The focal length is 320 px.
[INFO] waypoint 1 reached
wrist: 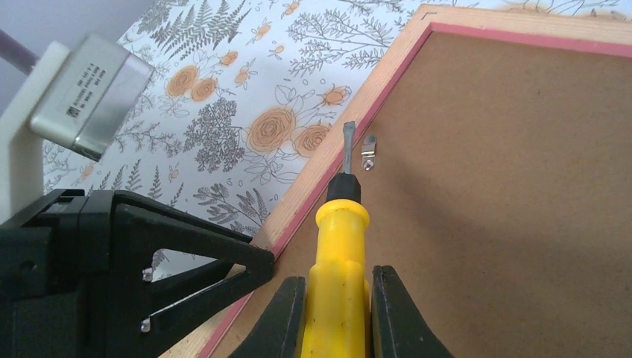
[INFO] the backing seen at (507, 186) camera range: 5.9 inches
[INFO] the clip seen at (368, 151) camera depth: 7.3 inches
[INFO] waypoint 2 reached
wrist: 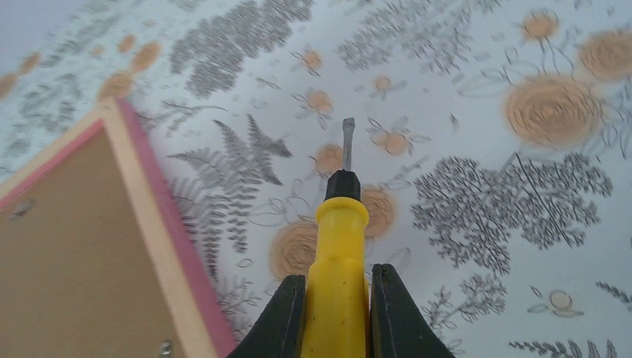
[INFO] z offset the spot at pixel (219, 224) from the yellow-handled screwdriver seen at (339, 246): 3.8 inches
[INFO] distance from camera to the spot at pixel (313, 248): 6.8 inches
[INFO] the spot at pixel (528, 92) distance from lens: 6.5 inches
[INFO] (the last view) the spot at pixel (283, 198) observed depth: 7.4 inches
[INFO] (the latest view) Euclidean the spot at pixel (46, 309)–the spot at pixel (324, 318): 9.1 inches
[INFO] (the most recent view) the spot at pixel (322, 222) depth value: 4.3 inches
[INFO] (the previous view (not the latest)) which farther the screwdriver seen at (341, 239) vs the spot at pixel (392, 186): the spot at pixel (392, 186)
